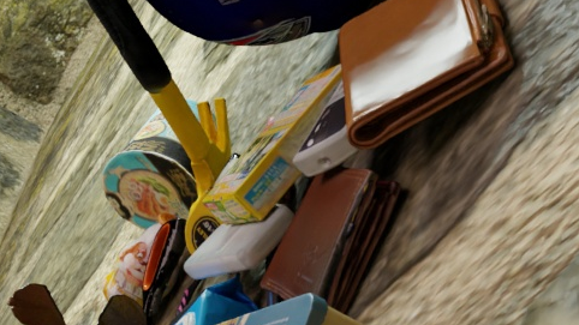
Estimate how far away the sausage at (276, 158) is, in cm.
93.5
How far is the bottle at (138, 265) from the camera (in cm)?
108.9
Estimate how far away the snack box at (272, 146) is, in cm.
84.2
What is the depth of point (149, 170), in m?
1.103
